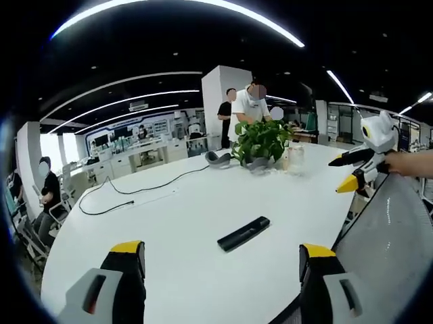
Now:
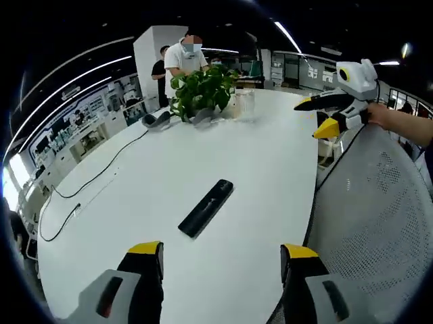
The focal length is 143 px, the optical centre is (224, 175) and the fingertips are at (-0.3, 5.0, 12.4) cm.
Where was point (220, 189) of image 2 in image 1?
[259, 223]
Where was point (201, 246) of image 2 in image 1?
[231, 259]
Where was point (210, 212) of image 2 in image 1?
[246, 237]
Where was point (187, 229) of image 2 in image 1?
[224, 244]
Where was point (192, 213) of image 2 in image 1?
[232, 234]
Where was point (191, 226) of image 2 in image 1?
[227, 243]
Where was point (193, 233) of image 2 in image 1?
[228, 248]
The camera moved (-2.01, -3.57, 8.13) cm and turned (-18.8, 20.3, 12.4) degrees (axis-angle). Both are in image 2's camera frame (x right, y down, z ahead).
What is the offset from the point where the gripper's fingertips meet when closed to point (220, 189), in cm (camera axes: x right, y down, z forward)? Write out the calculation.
In image 1: (259, 223)
Lens distortion: too large to triangulate
Depth: about 31.0 cm
Right of the camera = (x - centre x) * depth / focal length = (220 - 224) * 31.0 / 143 = -0.9 cm
Down from the camera = (y - centre y) * depth / focal length = (189 - 175) * 31.0 / 143 = 3.0 cm
Offset = (right, down, depth) - fingertips = (-0.9, 3.0, 31.0) - (-0.3, 5.0, 12.4) = (-0.6, -2.0, 18.6) cm
Between the fingers? no
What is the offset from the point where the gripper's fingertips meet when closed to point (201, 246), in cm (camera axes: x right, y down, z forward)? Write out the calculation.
In image 1: (231, 259)
Lens distortion: too large to triangulate
Depth: about 23.0 cm
Right of the camera: about -4.1 cm
Down from the camera: about 12.6 cm
Offset = (right, down, depth) - fingertips = (-4.1, 12.6, 23.0) - (-0.3, 5.0, 12.4) = (-3.8, 7.6, 10.6) cm
Between the fingers? no
